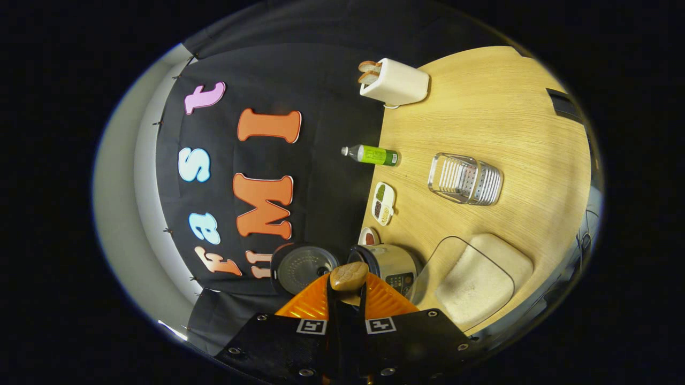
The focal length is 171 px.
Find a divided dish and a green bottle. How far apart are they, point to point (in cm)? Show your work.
Divided dish: pixel (383, 202), depth ≈ 68.7 cm
Green bottle: pixel (371, 155), depth ≈ 55.7 cm
Offset in the image plane ≈ 19.6 cm
Depth offset = 68.7 - 55.7 = 13.0 cm
Total distance = sqrt(offset in the image plane^2 + depth offset^2) = sqrt(19.6^2 + 13.0^2) = 23.5 cm
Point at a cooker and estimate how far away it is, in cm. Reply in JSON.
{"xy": [396, 265], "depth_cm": 35.6}
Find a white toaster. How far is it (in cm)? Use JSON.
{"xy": [396, 83], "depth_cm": 34.8}
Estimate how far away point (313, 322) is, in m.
0.064
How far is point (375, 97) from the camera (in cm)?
48.5
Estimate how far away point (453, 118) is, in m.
0.323
